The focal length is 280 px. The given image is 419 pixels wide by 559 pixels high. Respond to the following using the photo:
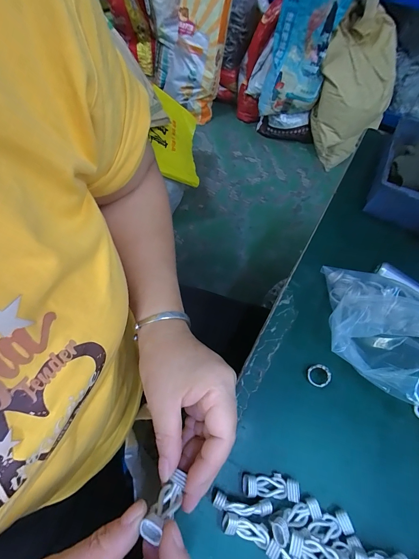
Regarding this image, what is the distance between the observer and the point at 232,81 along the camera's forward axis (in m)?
1.831

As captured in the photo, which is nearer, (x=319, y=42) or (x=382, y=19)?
(x=382, y=19)

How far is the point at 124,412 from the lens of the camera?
322 millimetres

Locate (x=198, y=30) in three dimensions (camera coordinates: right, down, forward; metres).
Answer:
(-0.067, -1.431, 1.611)

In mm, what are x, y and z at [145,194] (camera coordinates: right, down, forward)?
(-65, -85, 275)

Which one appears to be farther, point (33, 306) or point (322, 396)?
point (322, 396)

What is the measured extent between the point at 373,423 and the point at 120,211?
0.307 m

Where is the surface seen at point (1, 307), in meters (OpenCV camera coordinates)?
(-0.099, 0.013, 0.127)

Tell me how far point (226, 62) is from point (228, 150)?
0.680 m

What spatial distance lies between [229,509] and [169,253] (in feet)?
0.719

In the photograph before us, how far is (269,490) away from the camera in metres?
0.233

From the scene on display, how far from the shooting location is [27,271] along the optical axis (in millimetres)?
127

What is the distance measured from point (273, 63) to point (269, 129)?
0.977ft

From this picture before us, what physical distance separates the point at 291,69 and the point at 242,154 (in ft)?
1.395

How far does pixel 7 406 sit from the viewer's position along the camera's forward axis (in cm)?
14.7

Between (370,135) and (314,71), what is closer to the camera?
(370,135)

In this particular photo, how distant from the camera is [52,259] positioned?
13.2cm

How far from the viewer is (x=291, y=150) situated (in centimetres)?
154.0

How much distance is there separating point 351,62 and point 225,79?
863 millimetres

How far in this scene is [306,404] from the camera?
26.9 cm

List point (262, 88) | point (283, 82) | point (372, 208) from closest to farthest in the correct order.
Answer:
point (372, 208) → point (283, 82) → point (262, 88)

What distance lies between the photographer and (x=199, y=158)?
155.7 centimetres

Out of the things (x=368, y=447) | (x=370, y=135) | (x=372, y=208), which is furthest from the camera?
(x=370, y=135)
